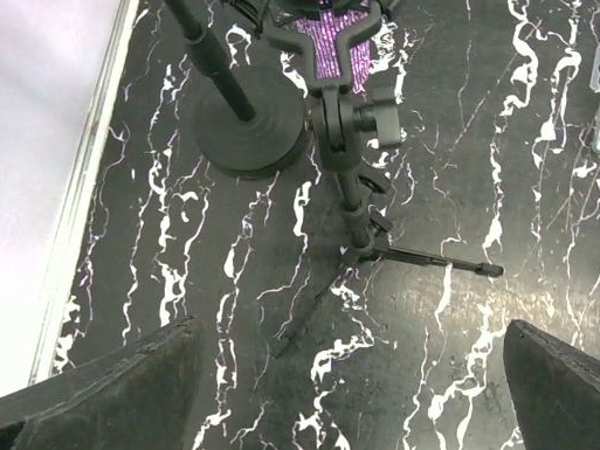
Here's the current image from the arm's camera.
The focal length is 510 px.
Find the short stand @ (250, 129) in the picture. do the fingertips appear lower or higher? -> Lower
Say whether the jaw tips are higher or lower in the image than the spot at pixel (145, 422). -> Higher
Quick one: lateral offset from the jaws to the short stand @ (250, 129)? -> Left by 9.9 cm
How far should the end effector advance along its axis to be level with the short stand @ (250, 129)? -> 31.6 cm
